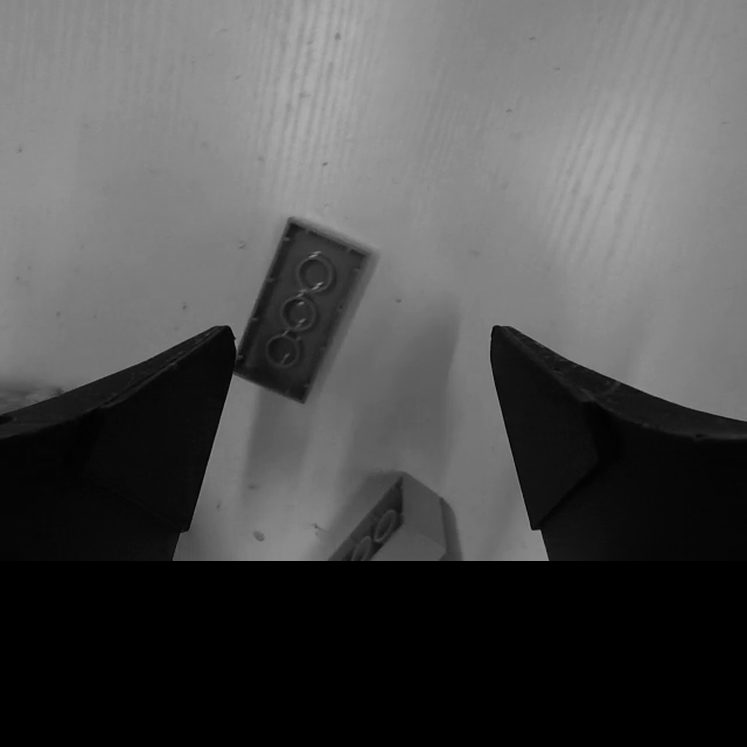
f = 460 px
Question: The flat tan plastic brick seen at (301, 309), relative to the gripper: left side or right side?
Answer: Left

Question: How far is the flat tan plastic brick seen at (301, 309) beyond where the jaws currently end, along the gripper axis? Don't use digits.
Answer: Two centimetres

